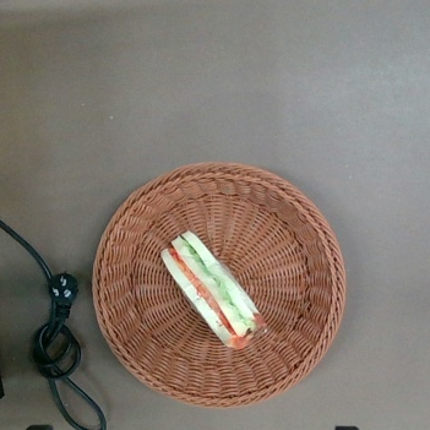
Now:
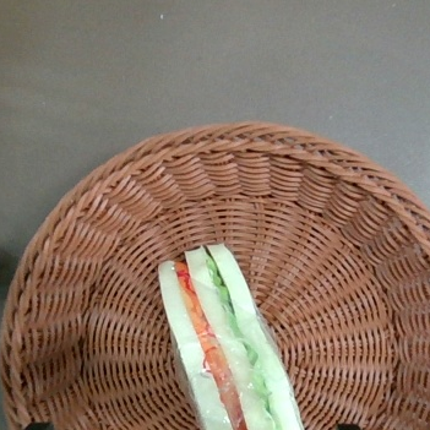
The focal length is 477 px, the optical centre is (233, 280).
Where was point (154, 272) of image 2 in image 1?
[160, 257]
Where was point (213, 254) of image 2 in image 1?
[186, 237]
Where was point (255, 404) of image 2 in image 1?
[224, 303]
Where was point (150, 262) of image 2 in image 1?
[155, 252]
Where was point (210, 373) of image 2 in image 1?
[201, 296]
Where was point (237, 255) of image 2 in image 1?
[199, 232]
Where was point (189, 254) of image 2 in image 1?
[173, 242]
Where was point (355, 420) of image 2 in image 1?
[294, 297]
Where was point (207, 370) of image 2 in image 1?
[200, 296]
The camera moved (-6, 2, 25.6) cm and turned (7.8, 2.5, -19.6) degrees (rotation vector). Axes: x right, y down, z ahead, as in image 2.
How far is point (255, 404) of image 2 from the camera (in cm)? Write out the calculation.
Match in image 1: (224, 303)
Lens distortion: small
Without the rotation = (224, 303) rotated by (-7.8, -2.5, 19.6) degrees = (185, 360)
Shift in x = 185 - 255 = -70 px
Pixels from centre = 185 - 233 = -48 px
Depth = (focal length * move right - pixels from centre * move ahead) / shift = (477 * (-6) - (-48) * 25.6) / (-70) = (-2862 - (-1228.8)) / (-70) = -1633.2 / (-70) = 23.3 cm
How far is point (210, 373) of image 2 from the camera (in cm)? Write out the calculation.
Match in image 1: (201, 296)
Lens distortion: small
Without the rotation = (201, 296) rotated by (-7.8, -2.5, 19.6) degrees = (165, 345)
Shift in x = 165 - 210 = -45 px
Pixels from centre = 165 - 233 = -68 px
Depth = (focal length * move right - pixels from centre * move ahead) / shift = (477 * (-6) - (-68) * 25.6) / (-45) = (-2862 - (-1740.8)) / (-45) = -1121.2 / (-45) = 24.9 cm
